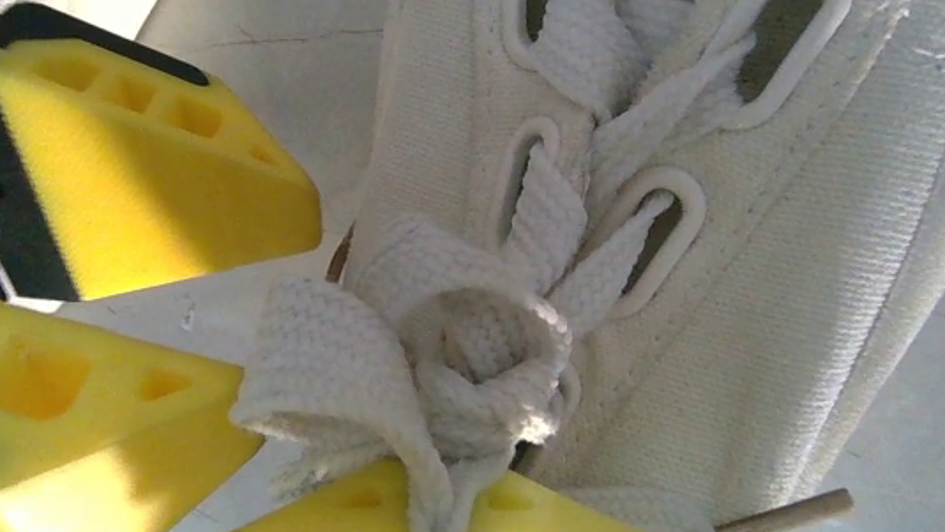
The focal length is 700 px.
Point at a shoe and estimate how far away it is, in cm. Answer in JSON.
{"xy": [663, 227], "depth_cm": 9.6}
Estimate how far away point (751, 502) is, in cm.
9.7
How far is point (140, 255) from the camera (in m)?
0.142
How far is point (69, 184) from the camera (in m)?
0.131
